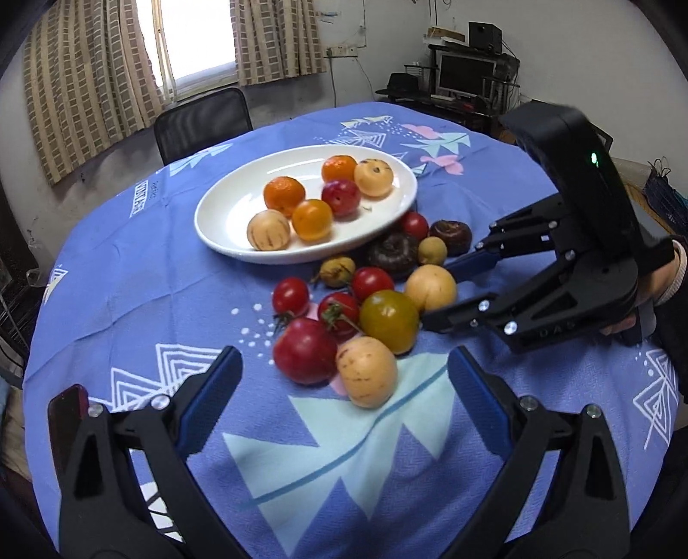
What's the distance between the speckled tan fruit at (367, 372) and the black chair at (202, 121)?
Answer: About 118.9 centimeters.
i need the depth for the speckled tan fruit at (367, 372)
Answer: About 13.0 centimeters.
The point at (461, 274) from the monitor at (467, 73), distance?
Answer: About 179.6 centimeters.
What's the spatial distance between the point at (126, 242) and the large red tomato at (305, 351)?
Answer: About 34.5 centimeters.
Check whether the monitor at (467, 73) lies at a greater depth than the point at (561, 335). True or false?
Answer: True.
